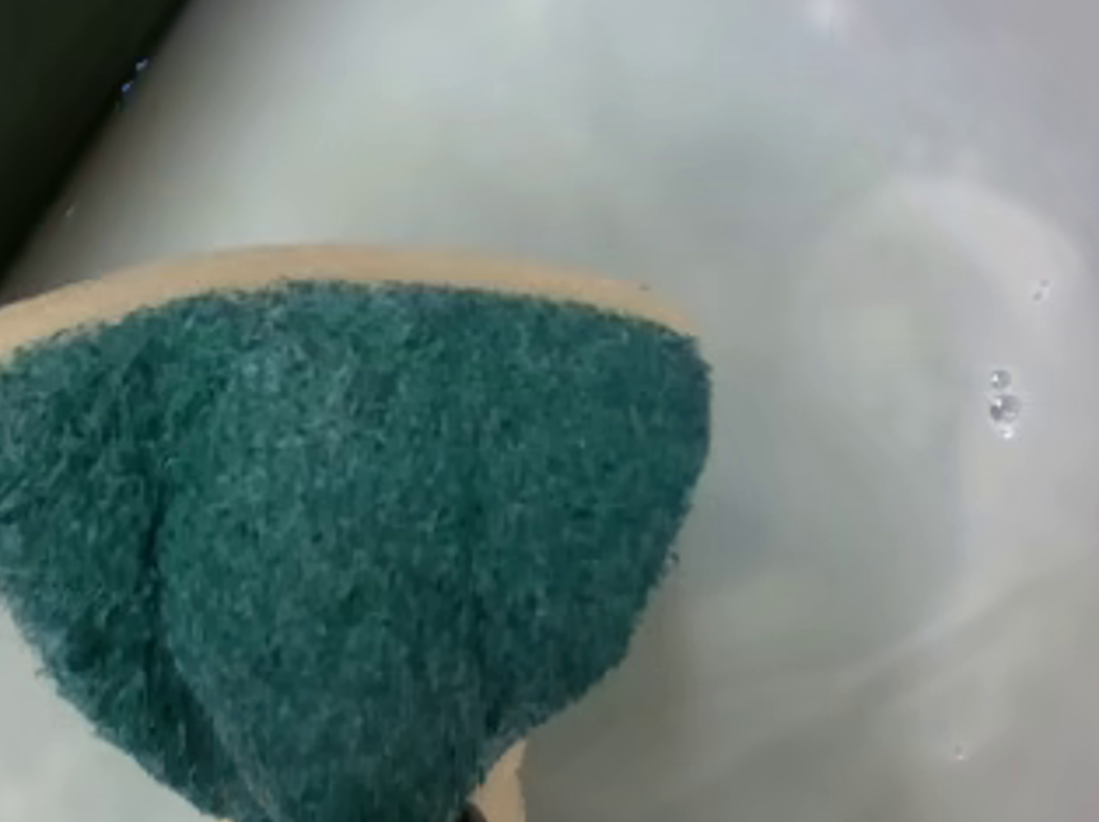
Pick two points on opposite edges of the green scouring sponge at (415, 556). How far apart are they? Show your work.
True size ≈ 4.9 cm
Endpoints: (131, 750), (701, 363)
Apparent size = √((701 − 131)² + (750 − 363)²) = 689 px
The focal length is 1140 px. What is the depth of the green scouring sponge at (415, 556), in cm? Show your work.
Depth = focal length × true size ÷ apparent size = 1140 × 4.9 ÷ 689 = 8.1 cm
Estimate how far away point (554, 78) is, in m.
0.146
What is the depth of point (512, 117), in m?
0.146
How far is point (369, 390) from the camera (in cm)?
7.6
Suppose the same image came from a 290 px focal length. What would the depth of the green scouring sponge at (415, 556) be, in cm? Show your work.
Depth = focal length × true size ÷ apparent size = 290 × 4.9 ÷ 689 = 2.1 cm
